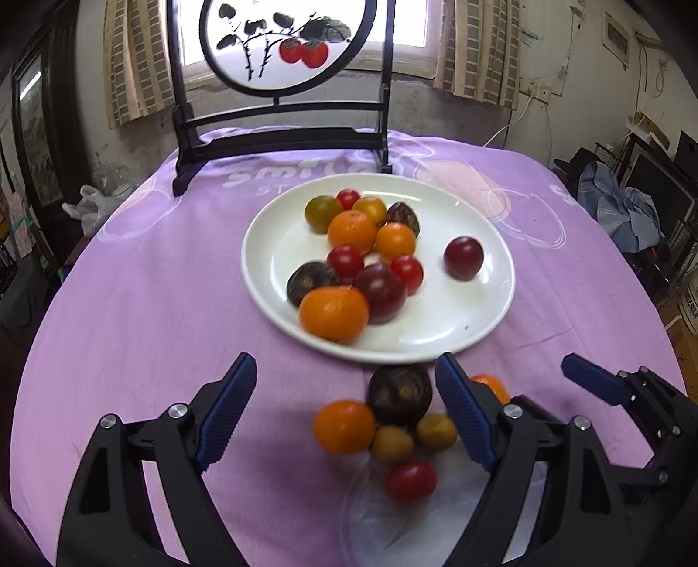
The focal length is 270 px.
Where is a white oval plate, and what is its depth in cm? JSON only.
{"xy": [452, 313], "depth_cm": 21.3}
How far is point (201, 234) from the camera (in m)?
0.279
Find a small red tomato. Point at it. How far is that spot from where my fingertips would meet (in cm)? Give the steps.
Where the fingertips would meet: at (344, 357), depth ≈ 13.1 cm
Small red tomato: at (408, 268), depth ≈ 21.0 cm
Forward = object depth - fingertip depth = 21.0 - 13.1 = 7.9 cm
Right of the fingertips ≈ 5.1 cm
Down from the fingertips ≈ -5.0 cm
Straight-line distance = √(forward² + right² + down²) = √(7.9² + 5.1² + (-5.0)²) = 10.6 cm
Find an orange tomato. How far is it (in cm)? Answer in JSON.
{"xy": [345, 426], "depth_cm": 13.4}
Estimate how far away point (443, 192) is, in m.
0.300
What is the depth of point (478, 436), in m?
0.067
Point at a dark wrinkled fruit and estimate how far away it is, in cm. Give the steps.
Position in the image: (313, 274)
Edges: (287, 293), (332, 268)
Size in the image = √((332 - 287)² + (293 - 268)²) = 51 px
Actual size ≈ 3.9 cm
Distance = focal length × actual size / size in the image = 270 × 3.9 / 51 = 20.6 cm
